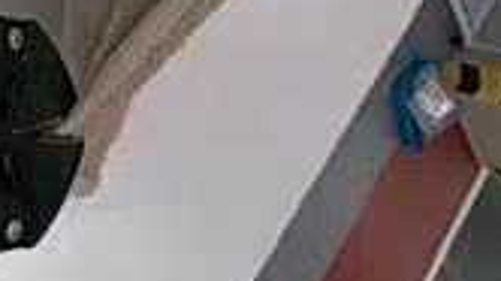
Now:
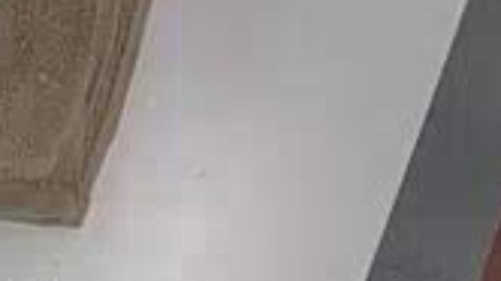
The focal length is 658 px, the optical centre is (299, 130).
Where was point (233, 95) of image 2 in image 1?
[143, 248]
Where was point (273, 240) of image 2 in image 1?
out of view
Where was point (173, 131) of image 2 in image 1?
[99, 268]
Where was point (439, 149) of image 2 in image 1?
hidden
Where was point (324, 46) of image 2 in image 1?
[208, 221]
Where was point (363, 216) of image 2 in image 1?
out of view
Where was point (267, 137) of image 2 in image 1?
[156, 277]
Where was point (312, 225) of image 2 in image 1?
out of view
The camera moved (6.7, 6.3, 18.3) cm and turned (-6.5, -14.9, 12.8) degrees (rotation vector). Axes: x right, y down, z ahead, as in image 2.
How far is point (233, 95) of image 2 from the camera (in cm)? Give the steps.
Same point in image 1: (143, 248)
Lens distortion: small
Without the rotation = (143, 248) rotated by (6.5, 14.9, -12.8) degrees = (337, 182)
Parallax in x = 337 - 233 = 104 px
Pixels from centre = 337 - 299 = 38 px
Depth = (focal length · move right - pixels from centre · move ahead) / parallax = (658 · 6.7 - 38 · 18.3) / 104 = (4408.6 - 695.4) / 104 = 3713.2 / 104 = 35.7 cm
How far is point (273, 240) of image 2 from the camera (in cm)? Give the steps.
Same point in image 1: out of view, so can't triangulate
Depth ≈ 39.4 cm
